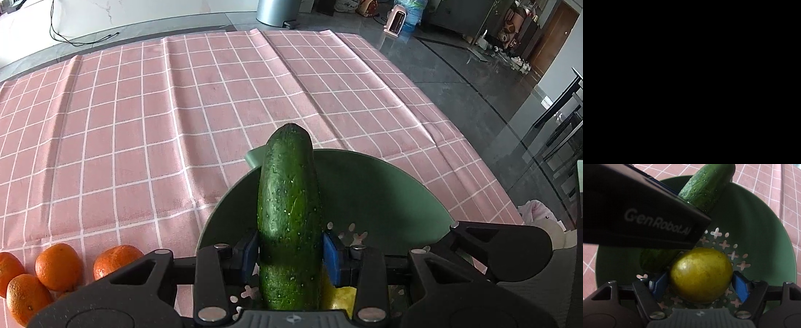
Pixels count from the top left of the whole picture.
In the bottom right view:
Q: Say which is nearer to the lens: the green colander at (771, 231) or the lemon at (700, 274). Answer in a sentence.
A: From the camera's viewpoint, the closer of the green colander at (771, 231) and the lemon at (700, 274) is the lemon.
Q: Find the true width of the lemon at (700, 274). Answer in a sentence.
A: The lemon at (700, 274) measures 5.4 centimeters across.
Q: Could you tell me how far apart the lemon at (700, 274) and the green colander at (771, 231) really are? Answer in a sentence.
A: Between the lemon at (700, 274) and the green colander at (771, 231), the distance is 10.4 centimeters.
